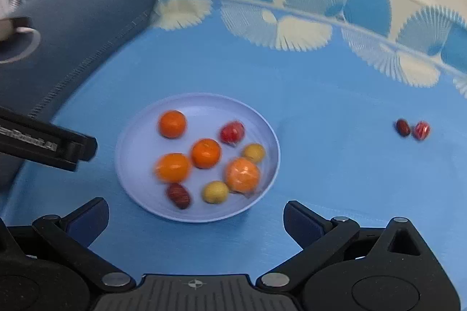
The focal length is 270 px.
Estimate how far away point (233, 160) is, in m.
0.304
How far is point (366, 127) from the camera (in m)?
0.365
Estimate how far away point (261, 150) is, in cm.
32.3
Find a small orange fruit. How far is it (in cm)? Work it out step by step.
Location: (205, 154)
Endpoints: (206, 138), (206, 168)
Apparent size = 168 - 138 = 30 px
Actual size: about 3.6 cm
Depth = focal length * actual size / apparent size = 270 * 3.6 / 30 = 32.4 cm
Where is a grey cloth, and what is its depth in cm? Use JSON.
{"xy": [85, 18], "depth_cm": 42.4}
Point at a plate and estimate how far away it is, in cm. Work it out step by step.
Location: (141, 145)
Endpoints: (115, 158), (279, 158)
Apparent size = 279 - 115 = 164 px
Actual size: about 19.9 cm
Depth = focal length * actual size / apparent size = 270 * 19.9 / 164 = 32.8 cm
